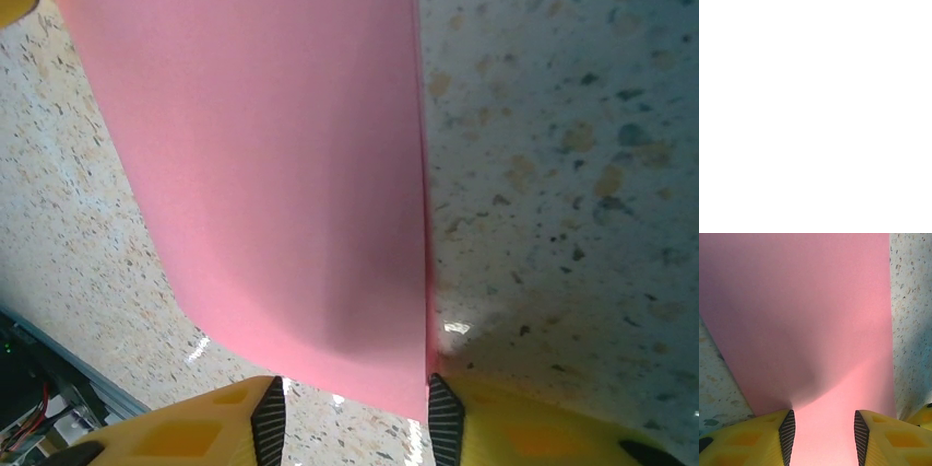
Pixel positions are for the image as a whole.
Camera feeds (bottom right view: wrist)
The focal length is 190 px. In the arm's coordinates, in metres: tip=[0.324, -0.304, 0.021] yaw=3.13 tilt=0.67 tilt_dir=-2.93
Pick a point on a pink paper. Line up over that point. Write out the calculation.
Pink paper: at (812, 320)
Where the gripper would land: (812, 408)
Offset right in the image: about 0.000 m
Offset up in the image: about 0.047 m
Image right, in the arm's axes = (cos(yaw), sin(yaw)) = (cos(3.13), sin(3.13)) = (-1.000, 0.012)
Image up, in the arm's axes = (-sin(yaw), cos(yaw)) = (-0.012, -1.000)
Move = offset right * image right + offset up * image up = 0.000 * (-1.000, 0.012) + 0.047 * (-0.012, -1.000) = (-0.001, -0.047) m
New position = tip + move = (0.324, -0.304) + (-0.001, -0.047) = (0.323, -0.351) m
Length of the move = sqrt((-0.001)^2 + (-0.047)^2) = 0.047 m
Lined up already (within 0.02 m)? 0.047 >= 0.02, so no
